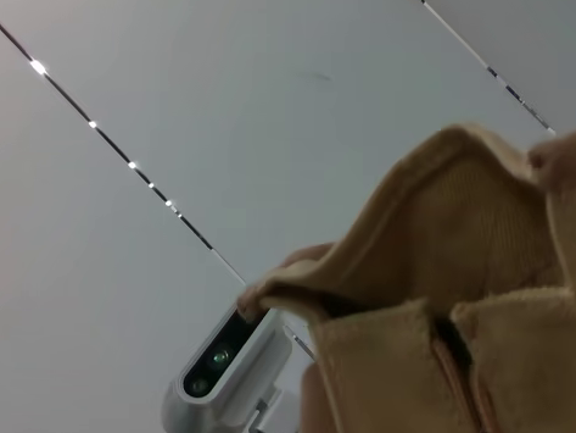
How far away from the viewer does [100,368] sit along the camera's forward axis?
807 mm

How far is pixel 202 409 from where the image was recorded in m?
0.349

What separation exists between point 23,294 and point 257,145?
302 mm

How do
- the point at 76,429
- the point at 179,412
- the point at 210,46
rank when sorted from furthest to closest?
the point at 210,46 → the point at 76,429 → the point at 179,412

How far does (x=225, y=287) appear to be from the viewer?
2.755 feet

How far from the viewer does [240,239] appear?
0.852 metres

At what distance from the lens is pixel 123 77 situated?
2.875 feet

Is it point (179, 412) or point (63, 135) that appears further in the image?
point (63, 135)

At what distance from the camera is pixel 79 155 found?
0.852 meters

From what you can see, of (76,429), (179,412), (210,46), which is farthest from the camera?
(210,46)

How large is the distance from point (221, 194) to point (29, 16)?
1.001 ft

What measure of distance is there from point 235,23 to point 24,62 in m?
0.247

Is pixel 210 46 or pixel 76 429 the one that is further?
pixel 210 46

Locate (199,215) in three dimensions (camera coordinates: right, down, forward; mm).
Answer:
(-102, -2, 853)

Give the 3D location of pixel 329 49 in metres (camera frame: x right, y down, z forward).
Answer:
(0.051, -0.208, 0.909)

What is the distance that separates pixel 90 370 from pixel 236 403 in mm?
476

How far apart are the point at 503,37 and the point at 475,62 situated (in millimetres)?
47

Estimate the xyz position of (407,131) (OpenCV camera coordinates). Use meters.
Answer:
(0.147, -0.105, 0.899)

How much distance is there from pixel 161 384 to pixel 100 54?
0.386 meters

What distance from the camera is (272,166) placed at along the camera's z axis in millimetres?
874

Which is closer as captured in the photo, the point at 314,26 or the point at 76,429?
the point at 76,429

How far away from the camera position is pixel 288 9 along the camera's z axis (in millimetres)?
914

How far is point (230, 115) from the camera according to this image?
34.66 inches
